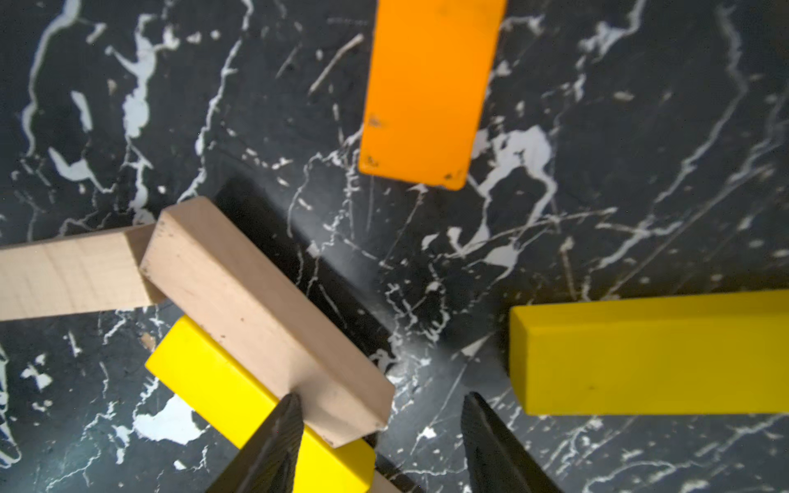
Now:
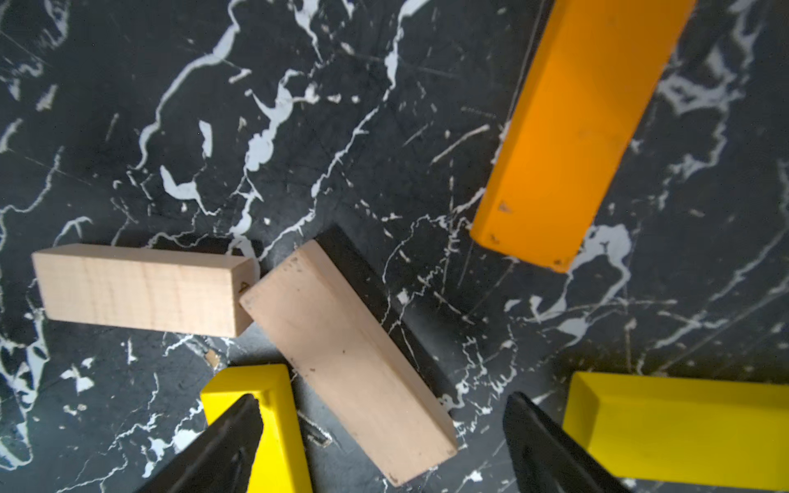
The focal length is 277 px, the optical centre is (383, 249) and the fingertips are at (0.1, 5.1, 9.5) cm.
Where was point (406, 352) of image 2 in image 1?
[327, 310]
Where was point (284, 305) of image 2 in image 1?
[174, 273]
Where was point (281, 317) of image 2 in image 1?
[178, 286]
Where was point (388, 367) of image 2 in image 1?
[288, 333]
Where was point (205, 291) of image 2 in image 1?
[108, 261]
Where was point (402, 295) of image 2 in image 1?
[312, 248]
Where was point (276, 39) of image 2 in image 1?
out of view
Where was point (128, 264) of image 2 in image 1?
[32, 249]
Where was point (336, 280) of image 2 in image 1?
[229, 239]
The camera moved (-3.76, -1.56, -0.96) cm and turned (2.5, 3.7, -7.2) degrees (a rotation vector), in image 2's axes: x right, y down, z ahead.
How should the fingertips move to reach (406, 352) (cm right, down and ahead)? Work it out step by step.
Same point in image 1: (327, 310)
Lens distortion: small
Corrected for the turn = (327, 310) rotated by (-2.5, -3.7, 7.2) degrees = (299, 315)
Disparity in x = 299 − 406 = -107 px
Pixels from centre = 299 − 383 = -84 px
Depth = (focal length × move right − pixels from centre × move ahead) ÷ disparity = (277 × (-3.76) − (-84) × (-0.96)) ÷ (-107) = (-1041.52 − 80.64) ÷ (-107) = -1122.16 ÷ (-107) = 10.5 cm
Right of the camera ≈ 0.9 cm
Down from the camera ≈ 3.7 cm
From the fingertips = (right, down, depth) − fingertips = (0.9, 3.7, 10.5) − (0.1, 5.1, 9.5) = (0.8, -1.4, 1.0) cm
Is that point where the fingertips would close? no
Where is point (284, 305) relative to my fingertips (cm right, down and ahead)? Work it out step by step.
Same point in image 1: (174, 273)
Lens distortion: small
Corrected for the turn = (174, 273) rotated by (-2.5, -3.7, 7.2) degrees = (142, 258)
Disparity in x = 142 − 284 = -142 px
Pixels from centre = 142 − 383 = -241 px
Depth = (focal length × move right − pixels from centre × move ahead) ÷ disparity = (277 × (-3.76) − (-241) × (-0.96)) ÷ (-142) = (-1041.52 − 231.36) ÷ (-142) = -1272.88 ÷ (-142) = 9.0 cm
Right of the camera = (x − centre x) × depth ÷ focal length = (284 − 383) × 9.0 ÷ 277 = -3.2 cm
Down from the camera = (y − centre y) × depth ÷ focal length = (305 − 249) × 9.0 ÷ 277 = 1.8 cm
From the fingertips = (right, down, depth) − fingertips = (-3.2, 1.8, 9.0) − (0.1, 5.1, 9.5) = (-3.3, -3.3, -0.5) cm
Is that point where the fingertips would close? no
